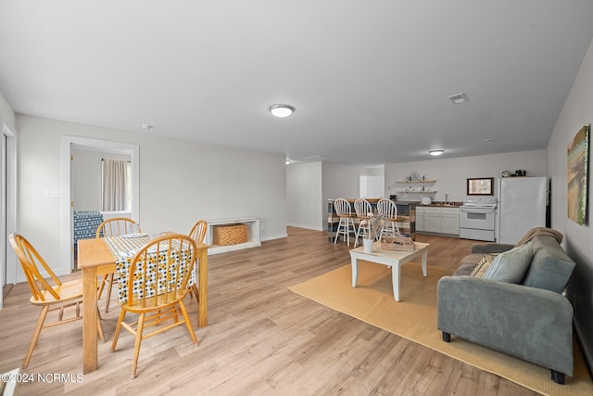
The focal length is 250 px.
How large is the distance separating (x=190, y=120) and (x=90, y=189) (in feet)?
15.6

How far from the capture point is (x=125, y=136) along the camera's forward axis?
170 inches

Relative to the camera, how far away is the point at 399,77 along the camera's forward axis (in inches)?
92.5

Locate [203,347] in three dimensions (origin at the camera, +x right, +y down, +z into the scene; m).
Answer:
(-0.76, 1.21, 2.02)

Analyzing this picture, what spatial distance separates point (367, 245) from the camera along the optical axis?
123 inches

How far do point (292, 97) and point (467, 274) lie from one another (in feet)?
8.60

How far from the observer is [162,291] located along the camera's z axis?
6.48 feet

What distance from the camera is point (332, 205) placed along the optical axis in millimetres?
6320

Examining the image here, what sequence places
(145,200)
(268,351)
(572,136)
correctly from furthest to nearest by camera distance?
1. (145,200)
2. (572,136)
3. (268,351)

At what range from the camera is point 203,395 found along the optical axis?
1526mm

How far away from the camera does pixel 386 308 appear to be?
2.65m

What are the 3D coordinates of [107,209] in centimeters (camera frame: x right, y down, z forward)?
(-507, 30, 662)

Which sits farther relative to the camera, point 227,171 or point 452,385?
point 227,171

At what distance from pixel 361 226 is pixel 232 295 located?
3.11 metres

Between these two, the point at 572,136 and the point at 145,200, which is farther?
the point at 145,200

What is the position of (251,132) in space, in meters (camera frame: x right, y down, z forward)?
(-0.79, -1.16, 4.37)

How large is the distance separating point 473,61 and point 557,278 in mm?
1750

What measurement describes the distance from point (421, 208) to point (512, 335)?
628 cm

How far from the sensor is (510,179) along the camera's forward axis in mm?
5344

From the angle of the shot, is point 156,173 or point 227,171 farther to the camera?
point 227,171

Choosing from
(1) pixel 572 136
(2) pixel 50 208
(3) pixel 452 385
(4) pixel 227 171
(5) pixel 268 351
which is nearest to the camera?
(3) pixel 452 385

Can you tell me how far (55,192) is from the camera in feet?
12.1

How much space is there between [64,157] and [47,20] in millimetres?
2936
